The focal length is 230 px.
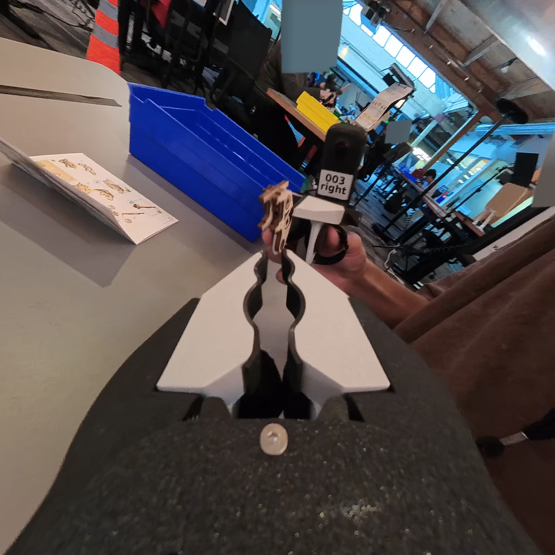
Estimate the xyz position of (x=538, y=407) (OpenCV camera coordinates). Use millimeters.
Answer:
(192, 96, 171)

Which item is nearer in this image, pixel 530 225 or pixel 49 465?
pixel 49 465

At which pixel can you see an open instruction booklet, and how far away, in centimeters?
[99,192], 30.8 centimeters

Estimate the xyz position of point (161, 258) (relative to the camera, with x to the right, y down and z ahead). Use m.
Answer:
(-0.149, -0.024, 0.300)

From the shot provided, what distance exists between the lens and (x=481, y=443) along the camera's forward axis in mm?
181

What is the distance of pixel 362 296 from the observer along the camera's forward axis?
0.34 m

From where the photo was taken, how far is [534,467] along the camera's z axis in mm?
157

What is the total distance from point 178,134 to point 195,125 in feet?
0.70

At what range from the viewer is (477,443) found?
18.2 cm

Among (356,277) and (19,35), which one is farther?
(19,35)

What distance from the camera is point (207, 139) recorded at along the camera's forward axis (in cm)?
53.6

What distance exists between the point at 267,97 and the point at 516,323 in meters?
1.99

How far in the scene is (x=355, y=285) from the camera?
0.33m

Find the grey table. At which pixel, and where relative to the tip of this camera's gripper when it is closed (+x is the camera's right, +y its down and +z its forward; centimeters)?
[60,300], offset (-19.4, 3.5, 5.6)

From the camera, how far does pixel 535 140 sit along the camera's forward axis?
420.6 cm

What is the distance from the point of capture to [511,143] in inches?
179.86

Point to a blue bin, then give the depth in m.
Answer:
(204,156), 0.362 m

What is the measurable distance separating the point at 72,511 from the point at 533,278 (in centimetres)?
34.0

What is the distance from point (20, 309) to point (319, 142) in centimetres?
167.9

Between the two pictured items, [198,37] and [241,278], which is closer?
[241,278]
